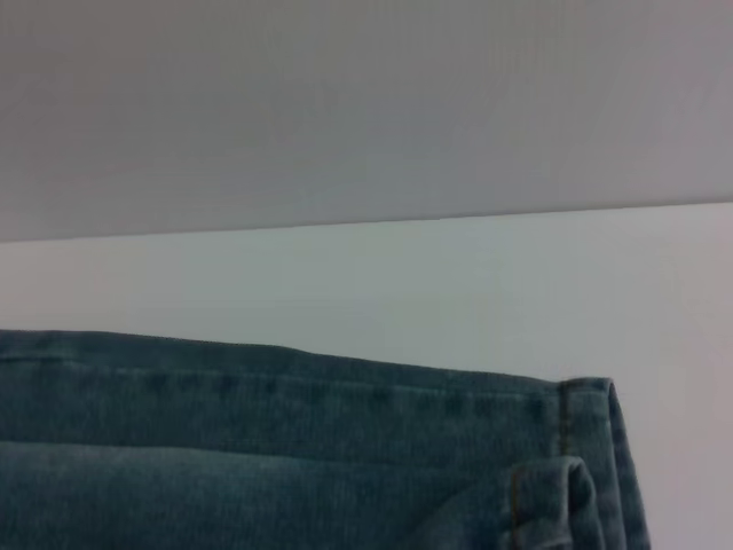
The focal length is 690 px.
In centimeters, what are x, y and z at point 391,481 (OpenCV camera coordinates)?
(0.6, 6.8, 23.2)

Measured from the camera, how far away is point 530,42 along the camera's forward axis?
28.4cm

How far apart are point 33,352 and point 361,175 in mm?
165

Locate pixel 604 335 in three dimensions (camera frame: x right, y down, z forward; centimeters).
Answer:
(9.1, 2.3, 27.6)

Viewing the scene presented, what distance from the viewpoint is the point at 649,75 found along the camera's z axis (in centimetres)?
29.1

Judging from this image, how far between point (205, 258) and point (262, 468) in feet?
0.45

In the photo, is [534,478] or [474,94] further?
[474,94]

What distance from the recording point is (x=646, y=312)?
283 mm

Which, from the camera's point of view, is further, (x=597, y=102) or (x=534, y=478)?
(x=597, y=102)

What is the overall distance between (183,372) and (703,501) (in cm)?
19.1

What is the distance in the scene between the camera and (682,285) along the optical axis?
0.29 meters

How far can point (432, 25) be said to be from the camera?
281 mm

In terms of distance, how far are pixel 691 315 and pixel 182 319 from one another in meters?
0.22

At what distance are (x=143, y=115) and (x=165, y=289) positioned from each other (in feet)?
0.27

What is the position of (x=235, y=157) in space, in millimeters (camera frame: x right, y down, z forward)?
(-67, -58, 335)

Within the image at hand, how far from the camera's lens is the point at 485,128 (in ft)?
1.03

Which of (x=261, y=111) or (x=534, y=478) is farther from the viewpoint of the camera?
(x=261, y=111)

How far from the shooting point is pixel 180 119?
32.2cm

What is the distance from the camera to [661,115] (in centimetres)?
30.4

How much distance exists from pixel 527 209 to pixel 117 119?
201 mm

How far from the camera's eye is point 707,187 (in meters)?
0.33
